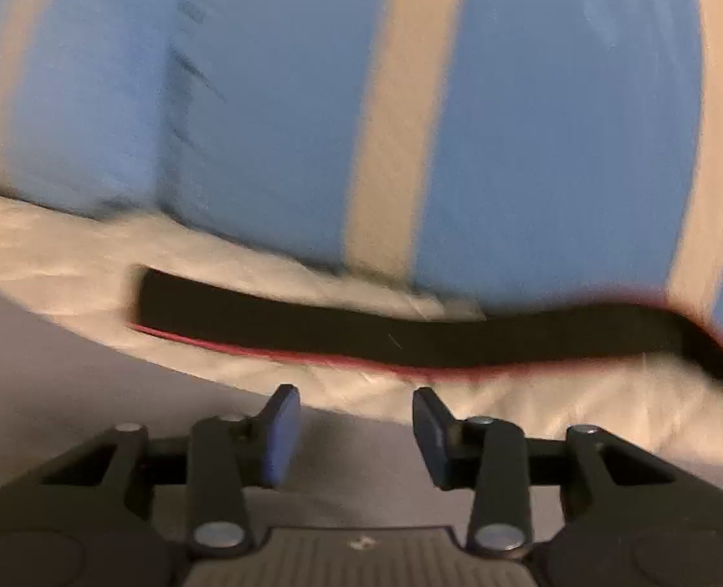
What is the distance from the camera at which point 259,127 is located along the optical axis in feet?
1.035

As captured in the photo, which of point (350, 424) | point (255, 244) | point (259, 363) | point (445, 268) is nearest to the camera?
point (350, 424)

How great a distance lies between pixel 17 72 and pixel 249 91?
26.2 centimetres

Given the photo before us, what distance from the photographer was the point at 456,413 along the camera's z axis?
0.250 meters

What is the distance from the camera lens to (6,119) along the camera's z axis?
0.349m

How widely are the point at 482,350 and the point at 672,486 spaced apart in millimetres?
211

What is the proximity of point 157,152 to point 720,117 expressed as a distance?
42.9cm

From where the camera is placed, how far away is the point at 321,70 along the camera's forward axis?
29.1 cm

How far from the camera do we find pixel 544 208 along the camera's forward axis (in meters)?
0.279

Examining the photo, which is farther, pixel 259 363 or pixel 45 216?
pixel 45 216

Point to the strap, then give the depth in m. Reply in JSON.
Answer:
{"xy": [394, 337], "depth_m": 0.289}

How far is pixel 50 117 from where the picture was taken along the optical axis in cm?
34.2

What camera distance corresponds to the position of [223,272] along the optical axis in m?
0.330

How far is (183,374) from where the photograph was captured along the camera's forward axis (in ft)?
0.847

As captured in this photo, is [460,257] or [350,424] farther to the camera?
[460,257]

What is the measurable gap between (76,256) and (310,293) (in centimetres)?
19.1

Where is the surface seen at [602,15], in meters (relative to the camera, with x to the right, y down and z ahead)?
(0.155, -0.177, 0.238)

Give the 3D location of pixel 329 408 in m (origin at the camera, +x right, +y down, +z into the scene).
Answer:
(-0.017, 0.062, 0.252)
